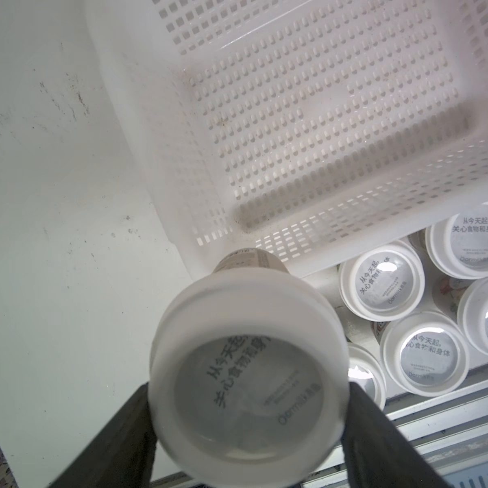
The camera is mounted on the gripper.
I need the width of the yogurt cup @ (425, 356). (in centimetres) 6.8cm
